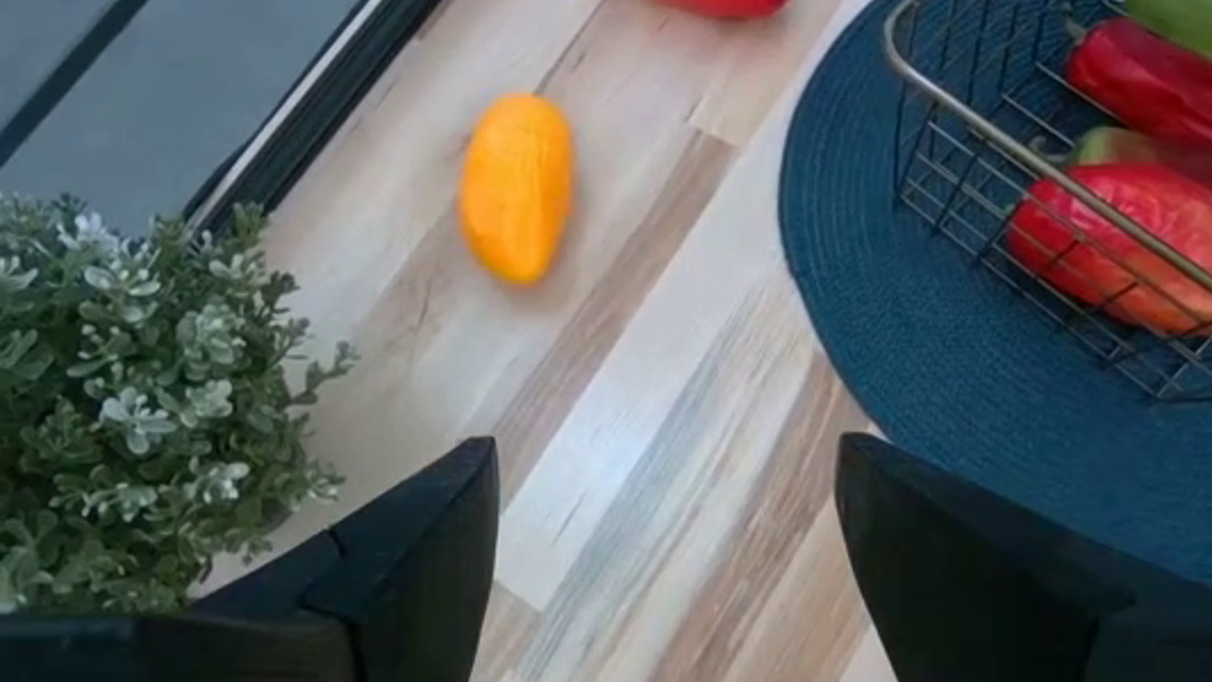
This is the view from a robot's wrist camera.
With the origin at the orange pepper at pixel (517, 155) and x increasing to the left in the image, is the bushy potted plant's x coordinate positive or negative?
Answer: Positive.
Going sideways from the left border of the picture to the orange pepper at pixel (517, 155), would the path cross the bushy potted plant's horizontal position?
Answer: Yes.
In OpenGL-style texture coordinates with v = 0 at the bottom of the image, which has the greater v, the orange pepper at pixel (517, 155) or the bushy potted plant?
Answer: The orange pepper.
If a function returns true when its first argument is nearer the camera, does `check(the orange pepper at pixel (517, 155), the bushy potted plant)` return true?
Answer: No.
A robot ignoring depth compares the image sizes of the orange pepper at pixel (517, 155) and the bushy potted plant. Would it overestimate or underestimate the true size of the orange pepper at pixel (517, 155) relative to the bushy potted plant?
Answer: Underestimate.
